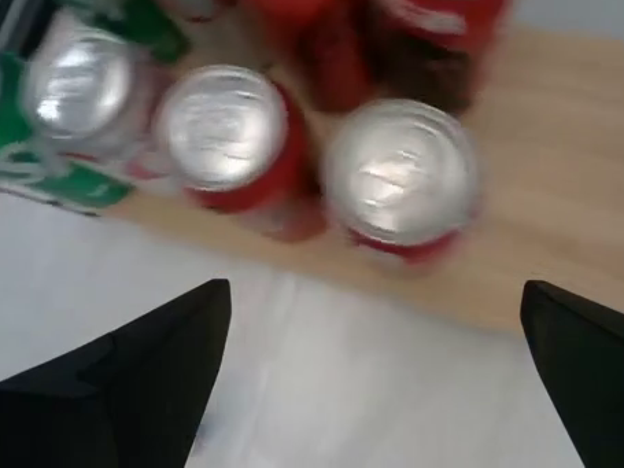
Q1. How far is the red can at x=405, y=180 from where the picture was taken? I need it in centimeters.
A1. Around 16.1 centimeters

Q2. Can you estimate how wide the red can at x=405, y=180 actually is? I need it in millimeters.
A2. Around 55 millimeters

